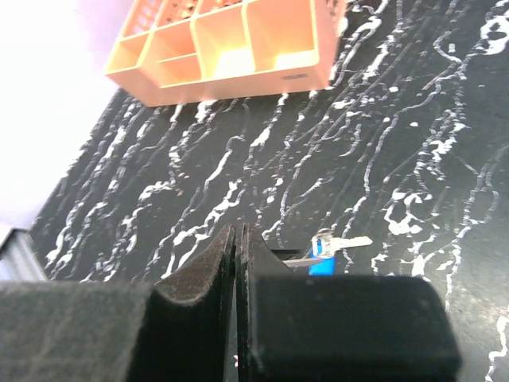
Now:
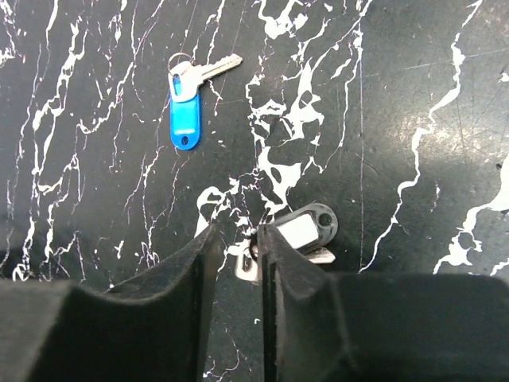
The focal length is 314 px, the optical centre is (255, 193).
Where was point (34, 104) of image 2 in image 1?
[180, 226]
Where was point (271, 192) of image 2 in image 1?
hidden
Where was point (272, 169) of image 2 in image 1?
hidden
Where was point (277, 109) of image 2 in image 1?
hidden
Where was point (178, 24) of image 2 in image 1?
[322, 206]
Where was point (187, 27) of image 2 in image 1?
[328, 210]
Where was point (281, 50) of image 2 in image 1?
[400, 243]
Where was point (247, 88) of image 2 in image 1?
[373, 261]
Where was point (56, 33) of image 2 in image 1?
[214, 184]
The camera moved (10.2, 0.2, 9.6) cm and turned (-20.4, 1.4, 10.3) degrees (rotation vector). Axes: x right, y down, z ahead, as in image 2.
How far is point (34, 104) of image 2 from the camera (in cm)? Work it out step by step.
In image 1: (180, 226)
Lens distortion: small
Corrected for the turn = (180, 226) rotated by (20.4, -1.4, -10.3) degrees = (167, 127)
Disparity in x = 167 - 34 = 133 px
Pixels from centre = 167 - 255 = -88 px
Depth = (focal length * move right - pixels from centre * move ahead) / disparity = (314 * 10.2 - (-88) * 9.6) / 133 = (3202.8 - (-844.8)) / 133 = 4047.6 / 133 = 30.4 cm
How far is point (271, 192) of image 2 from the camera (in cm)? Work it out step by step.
In image 1: hidden, so can't triangulate
Depth ~ 17.7 cm
